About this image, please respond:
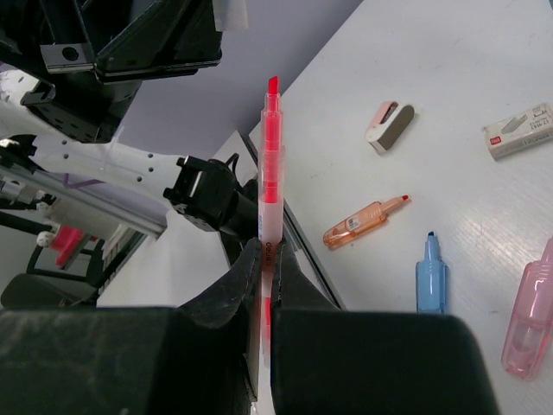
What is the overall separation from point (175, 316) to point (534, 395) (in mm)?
291

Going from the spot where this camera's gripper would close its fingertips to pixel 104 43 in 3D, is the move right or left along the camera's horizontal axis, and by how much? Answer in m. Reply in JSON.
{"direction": "left", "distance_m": 0.068}

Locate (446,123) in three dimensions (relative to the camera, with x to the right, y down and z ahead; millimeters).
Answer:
(183, -92, 380)

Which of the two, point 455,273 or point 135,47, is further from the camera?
point 455,273

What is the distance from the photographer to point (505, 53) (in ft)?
1.202

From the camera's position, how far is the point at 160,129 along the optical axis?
0.695 metres

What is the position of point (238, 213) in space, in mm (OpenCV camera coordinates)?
(-65, 12, 486)

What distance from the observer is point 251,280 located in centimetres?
9.7

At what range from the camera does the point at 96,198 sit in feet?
2.338

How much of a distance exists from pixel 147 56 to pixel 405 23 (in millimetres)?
494

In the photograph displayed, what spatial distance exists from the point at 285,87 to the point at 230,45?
0.473 ft

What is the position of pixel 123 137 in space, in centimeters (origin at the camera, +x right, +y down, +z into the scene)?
(-32.6, -13.6, 68.3)

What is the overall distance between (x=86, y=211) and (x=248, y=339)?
110.8 centimetres

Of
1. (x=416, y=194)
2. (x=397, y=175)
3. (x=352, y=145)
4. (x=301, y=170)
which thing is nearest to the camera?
(x=416, y=194)

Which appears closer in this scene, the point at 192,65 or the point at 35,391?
the point at 35,391

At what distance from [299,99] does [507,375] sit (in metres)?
0.524

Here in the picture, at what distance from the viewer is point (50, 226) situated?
1.303 metres

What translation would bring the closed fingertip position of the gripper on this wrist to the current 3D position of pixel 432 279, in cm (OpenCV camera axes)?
(13.9, 4.8, 15.4)

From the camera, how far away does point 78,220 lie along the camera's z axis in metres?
1.032

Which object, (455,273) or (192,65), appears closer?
(192,65)

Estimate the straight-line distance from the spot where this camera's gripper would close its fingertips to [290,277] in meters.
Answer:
0.051

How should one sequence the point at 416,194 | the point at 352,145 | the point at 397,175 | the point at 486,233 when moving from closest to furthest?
the point at 486,233 → the point at 416,194 → the point at 397,175 → the point at 352,145

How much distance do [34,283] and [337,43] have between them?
256.8 cm

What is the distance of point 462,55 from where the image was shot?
407 mm

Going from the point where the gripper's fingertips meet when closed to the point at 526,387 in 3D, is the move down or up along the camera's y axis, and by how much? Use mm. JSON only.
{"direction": "down", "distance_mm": 108}

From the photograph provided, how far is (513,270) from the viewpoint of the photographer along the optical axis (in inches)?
10.66

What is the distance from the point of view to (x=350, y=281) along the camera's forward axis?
37.8 cm
